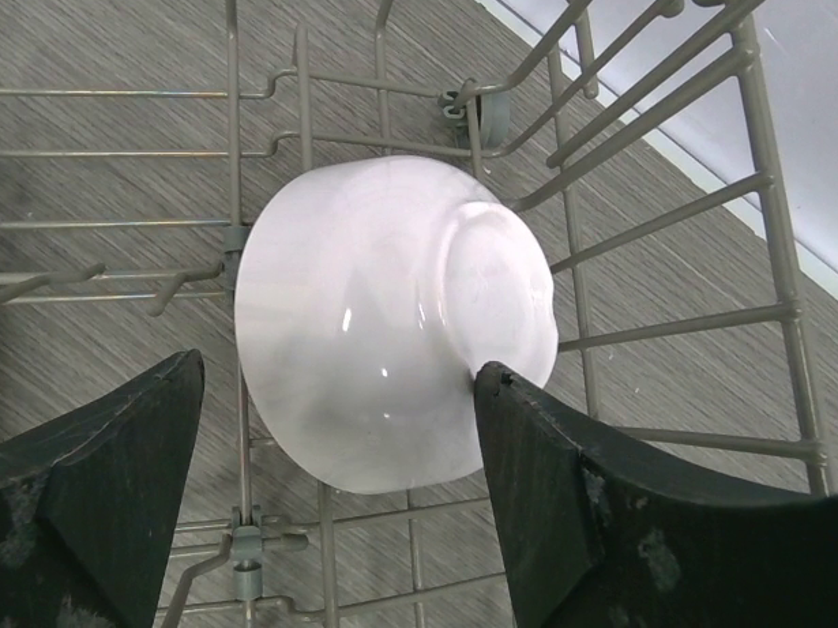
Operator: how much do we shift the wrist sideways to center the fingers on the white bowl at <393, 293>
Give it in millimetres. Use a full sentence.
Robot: The left-right offset of the white bowl at <393, 293> with respect to the end effector is 15mm to the right.
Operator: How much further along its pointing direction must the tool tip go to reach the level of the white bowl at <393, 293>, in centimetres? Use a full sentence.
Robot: The white bowl at <393, 293> lies ahead of the gripper tips, along the gripper axis, by 1.5cm.
